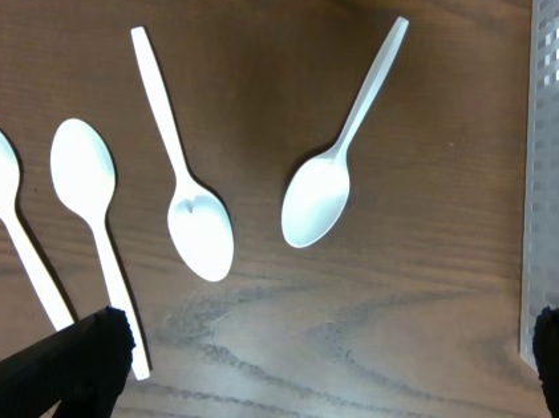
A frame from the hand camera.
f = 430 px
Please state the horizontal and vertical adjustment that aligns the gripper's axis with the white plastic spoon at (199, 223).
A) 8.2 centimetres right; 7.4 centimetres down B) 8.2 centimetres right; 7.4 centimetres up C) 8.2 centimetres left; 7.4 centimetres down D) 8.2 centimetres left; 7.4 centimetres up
C

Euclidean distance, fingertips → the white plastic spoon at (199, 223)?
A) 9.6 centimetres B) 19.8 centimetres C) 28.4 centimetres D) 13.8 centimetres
B

